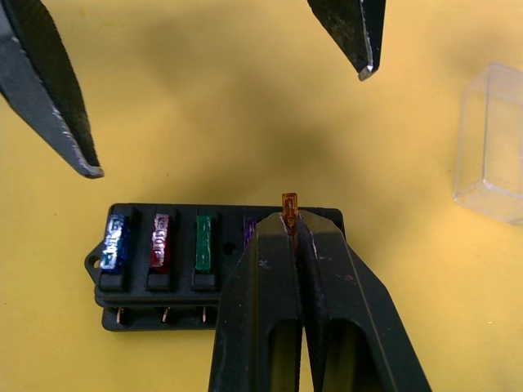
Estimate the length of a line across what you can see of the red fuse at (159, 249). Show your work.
True size ≈ 2.1 cm
Edge pixels: (159, 273), (160, 214)
Size in the image = √((160 − 159)² + (273 − 214)²) = 59 px
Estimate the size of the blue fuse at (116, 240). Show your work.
True size ≈ 2.1 cm
Edge pixels: (111, 273), (121, 214)
Size in the image = √((121 − 111)² + (273 − 214)²) = 60 px
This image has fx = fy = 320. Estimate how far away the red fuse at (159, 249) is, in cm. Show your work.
Distance from the camera = focal length × true size / size in the image = 320 × 2.1 / 59 = 11.4 cm
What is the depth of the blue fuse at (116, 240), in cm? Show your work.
Distance from the camera = focal length × true size / size in the image = 320 × 2.1 / 60 = 11.2 cm
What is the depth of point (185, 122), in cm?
16.5
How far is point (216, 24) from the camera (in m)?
0.199
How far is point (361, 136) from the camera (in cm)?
17.9
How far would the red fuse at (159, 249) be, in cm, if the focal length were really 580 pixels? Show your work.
Distance from the camera = focal length × true size / size in the image = 580 × 2.1 / 59 = 20.6 cm
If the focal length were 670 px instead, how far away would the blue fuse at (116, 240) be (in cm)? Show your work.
Distance from the camera = focal length × true size / size in the image = 670 × 2.1 / 60 = 23.4 cm
